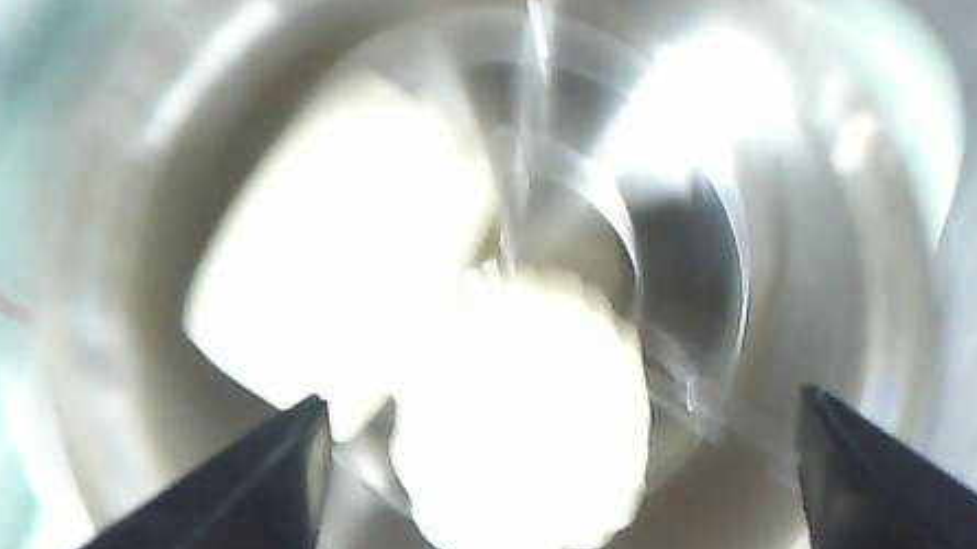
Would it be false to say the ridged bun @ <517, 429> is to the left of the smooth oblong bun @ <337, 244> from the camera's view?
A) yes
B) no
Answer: A
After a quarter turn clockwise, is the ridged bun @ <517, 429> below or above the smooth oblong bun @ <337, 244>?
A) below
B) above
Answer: A
